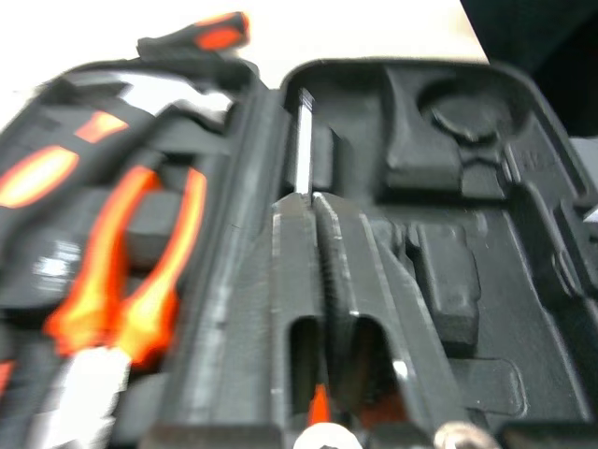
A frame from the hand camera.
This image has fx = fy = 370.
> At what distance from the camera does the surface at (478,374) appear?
About 12.6 centimeters from the camera.
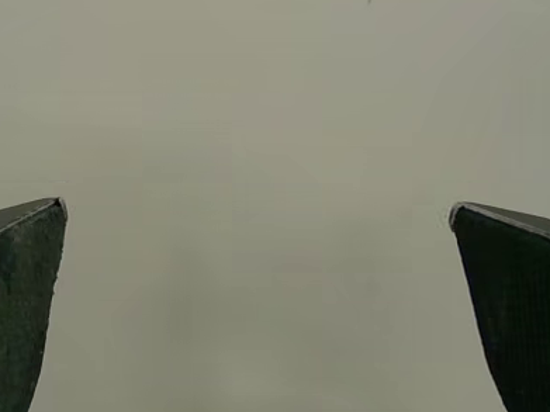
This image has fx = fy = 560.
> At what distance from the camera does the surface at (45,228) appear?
About 8.7 centimeters from the camera.
